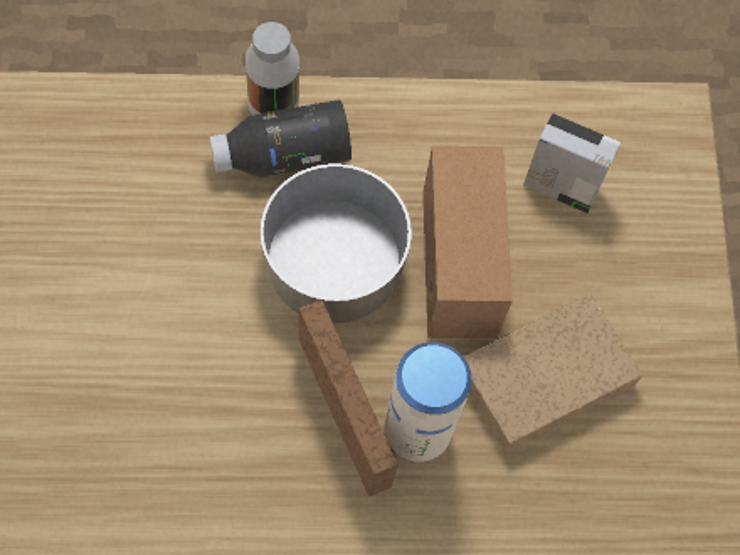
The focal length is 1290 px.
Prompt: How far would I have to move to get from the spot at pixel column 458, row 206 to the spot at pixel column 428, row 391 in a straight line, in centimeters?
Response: 18.0

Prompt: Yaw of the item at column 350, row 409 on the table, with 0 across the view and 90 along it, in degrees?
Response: 66

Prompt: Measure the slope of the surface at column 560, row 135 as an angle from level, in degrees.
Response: 1

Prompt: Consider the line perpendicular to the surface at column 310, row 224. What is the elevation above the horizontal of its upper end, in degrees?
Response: 90

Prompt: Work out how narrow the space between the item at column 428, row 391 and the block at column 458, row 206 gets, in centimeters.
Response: 5.3

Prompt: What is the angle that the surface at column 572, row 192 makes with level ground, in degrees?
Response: 90

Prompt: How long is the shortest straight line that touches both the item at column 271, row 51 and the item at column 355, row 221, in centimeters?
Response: 7.8

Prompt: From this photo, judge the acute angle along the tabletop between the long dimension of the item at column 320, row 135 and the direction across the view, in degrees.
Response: 13

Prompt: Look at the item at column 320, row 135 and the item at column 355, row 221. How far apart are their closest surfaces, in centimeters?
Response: 2.1

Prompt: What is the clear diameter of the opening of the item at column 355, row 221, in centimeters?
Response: 11.4

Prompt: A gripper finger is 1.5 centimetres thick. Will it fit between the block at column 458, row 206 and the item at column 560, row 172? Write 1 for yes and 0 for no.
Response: 1

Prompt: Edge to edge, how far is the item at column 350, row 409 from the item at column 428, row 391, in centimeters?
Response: 1.1

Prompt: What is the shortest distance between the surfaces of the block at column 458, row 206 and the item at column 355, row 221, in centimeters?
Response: 1.6

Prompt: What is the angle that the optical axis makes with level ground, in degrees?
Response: 67

